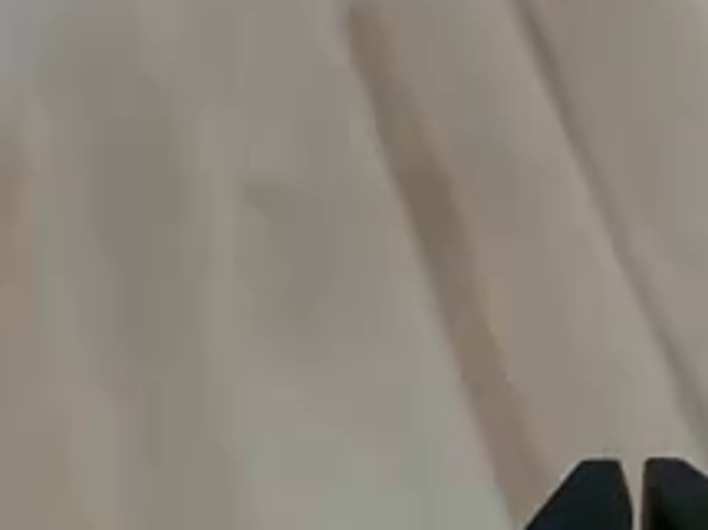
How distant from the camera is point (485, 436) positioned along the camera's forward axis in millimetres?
231

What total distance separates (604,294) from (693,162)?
40 millimetres

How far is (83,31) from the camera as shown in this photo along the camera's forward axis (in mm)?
316

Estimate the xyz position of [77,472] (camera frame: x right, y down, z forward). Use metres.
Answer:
(-0.061, 0.047, 0.254)

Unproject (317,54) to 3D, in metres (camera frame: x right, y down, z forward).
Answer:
(-0.008, -0.055, 0.292)

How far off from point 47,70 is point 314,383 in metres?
0.125

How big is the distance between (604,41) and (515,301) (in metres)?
0.075

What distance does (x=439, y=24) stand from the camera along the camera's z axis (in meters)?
0.286

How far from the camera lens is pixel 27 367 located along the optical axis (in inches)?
10.66

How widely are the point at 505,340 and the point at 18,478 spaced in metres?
0.114

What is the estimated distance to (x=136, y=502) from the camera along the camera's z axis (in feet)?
0.809

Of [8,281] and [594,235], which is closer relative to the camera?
[594,235]

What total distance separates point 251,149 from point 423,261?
0.057 metres

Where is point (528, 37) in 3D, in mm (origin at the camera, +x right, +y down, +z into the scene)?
(45, -58, 277)

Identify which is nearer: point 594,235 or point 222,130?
point 594,235

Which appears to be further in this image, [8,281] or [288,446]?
[8,281]

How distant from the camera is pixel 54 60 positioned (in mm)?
314

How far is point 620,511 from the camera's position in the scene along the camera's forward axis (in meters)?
0.088

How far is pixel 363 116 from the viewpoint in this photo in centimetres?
27.9

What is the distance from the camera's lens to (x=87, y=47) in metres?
0.314
